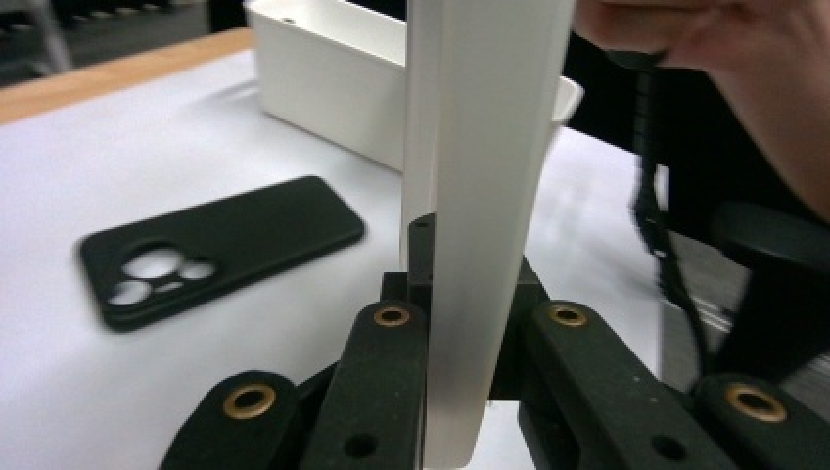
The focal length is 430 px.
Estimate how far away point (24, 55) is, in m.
1.600
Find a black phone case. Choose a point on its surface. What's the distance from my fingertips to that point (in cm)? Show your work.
Where the fingertips would meet: pixel (451, 263), depth: about 11.4 cm
Black phone case: pixel (214, 251), depth: about 26.0 cm
Ahead = object depth - fingertip depth = 26.0 - 11.4 = 14.6 cm
Right of the fingertips: about -13.3 cm
Down from the fingertips: about 0.2 cm
Total distance = sqrt(ahead^2 + right^2 + down^2) = sqrt(14.6^2 + (-13.3)^2 + 0.2^2) = 19.8 cm
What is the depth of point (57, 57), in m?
1.445
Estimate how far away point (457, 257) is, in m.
0.064
